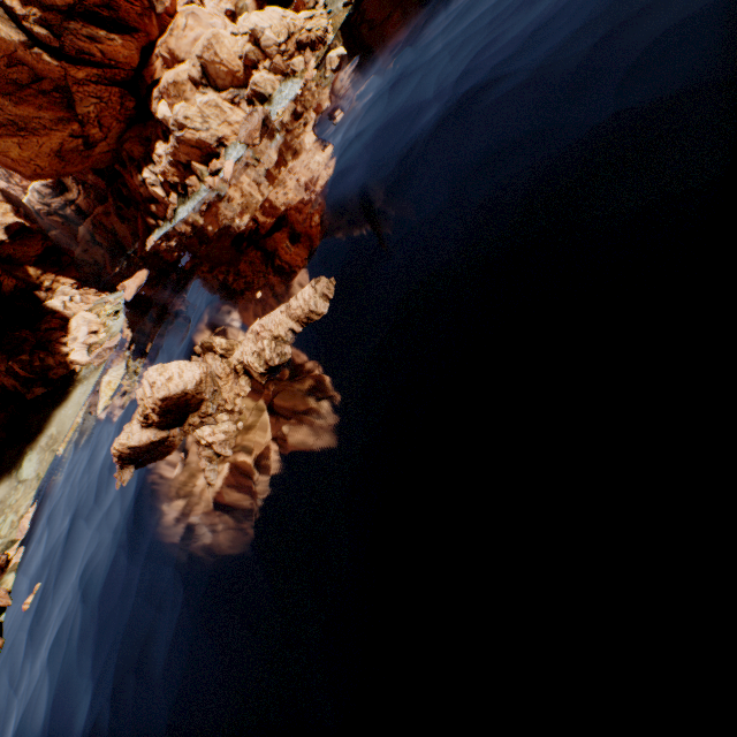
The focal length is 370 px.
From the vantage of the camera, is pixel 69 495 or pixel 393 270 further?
pixel 69 495

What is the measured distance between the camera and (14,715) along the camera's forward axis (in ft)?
56.4

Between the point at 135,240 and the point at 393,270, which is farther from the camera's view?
the point at 135,240

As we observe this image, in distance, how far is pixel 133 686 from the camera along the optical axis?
12.5 meters

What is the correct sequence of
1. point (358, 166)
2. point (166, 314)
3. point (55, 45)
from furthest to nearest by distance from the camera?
point (55, 45) → point (166, 314) → point (358, 166)

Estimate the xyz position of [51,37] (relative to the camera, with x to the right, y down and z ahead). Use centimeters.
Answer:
(-3304, -3448, 3838)

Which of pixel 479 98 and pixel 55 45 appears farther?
pixel 55 45

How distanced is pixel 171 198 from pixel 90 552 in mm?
45431

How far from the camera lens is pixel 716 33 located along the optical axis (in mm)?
8930

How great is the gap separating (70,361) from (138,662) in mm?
38544

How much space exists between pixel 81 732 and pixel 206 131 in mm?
50161

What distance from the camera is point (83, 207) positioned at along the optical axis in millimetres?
75000

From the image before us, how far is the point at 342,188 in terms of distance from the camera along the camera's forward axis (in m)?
19.2

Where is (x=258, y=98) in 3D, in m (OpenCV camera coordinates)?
(-11.86, -29.13, 39.75)

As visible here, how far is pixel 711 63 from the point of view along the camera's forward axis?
867cm

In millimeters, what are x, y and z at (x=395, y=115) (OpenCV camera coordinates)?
(1385, -12936, 18859)

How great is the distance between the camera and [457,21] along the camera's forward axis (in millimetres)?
19047

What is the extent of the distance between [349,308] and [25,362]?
145 ft

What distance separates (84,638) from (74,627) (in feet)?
5.77

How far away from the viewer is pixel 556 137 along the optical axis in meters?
10.9

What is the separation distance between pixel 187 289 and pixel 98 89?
34855 mm

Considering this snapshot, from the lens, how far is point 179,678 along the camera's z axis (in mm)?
11211

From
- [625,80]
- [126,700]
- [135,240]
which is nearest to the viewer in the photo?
[625,80]
